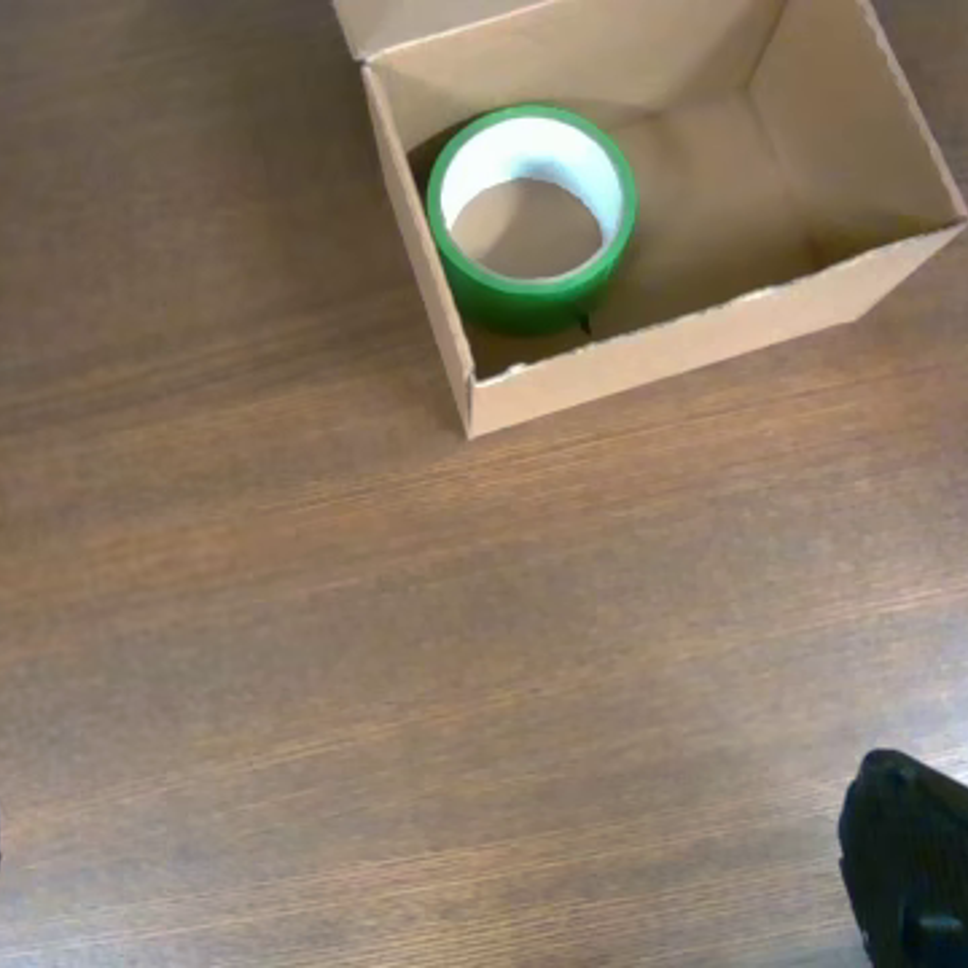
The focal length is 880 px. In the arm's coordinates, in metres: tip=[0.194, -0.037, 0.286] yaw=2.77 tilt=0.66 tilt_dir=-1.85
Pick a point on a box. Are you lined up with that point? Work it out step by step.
Box: at (751, 98)
Going straight down, the gripper lands at: (469, 695)
Error right in the image ≈ 0.142 m
Error up in the image ≈ 0.294 m
Image right, in the arm's axes = (cos(yaw), sin(yaw)) = (cos(2.77), sin(2.77)) = (-0.932, 0.363)
Image up, in the arm's axes = (-sin(yaw), cos(yaw)) = (-0.363, -0.932)
Move = error right · image right + error up · image up = 0.142 · (-0.932, 0.363) + 0.294 · (-0.363, -0.932) = (-0.239, -0.222) m
Goal = tip + move = (0.194, -0.037) + (-0.239, -0.222) = (-0.045, -0.259) m
Distance to move = √((-0.239)² + (-0.222)²) = 0.326 m
Lined up (within 0.02 m)? 0.326 ≥ 0.02, so no
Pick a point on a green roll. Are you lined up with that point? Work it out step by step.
Green roll: at (541, 143)
Going straight down, the gripper lands at: (469, 695)
Error right in the image ≈ 0.034 m
Error up in the image ≈ 0.244 m
Image right, in the arm's axes = (cos(yaw), sin(yaw)) = (cos(2.77), sin(2.77)) = (-0.932, 0.363)
Image up, in the arm's axes = (-sin(yaw), cos(yaw)) = (-0.363, -0.932)
Move = error right · image right + error up · image up = 0.034 · (-0.932, 0.363) + 0.244 · (-0.363, -0.932) = (-0.120, -0.215) m
Goal = tip + move = (0.194, -0.037) + (-0.120, -0.215) = (0.074, -0.252) m
Distance to move = √((-0.120)² + (-0.215)²) = 0.246 m
Lined up (within 0.02 m)? 0.246 ≥ 0.02, so no
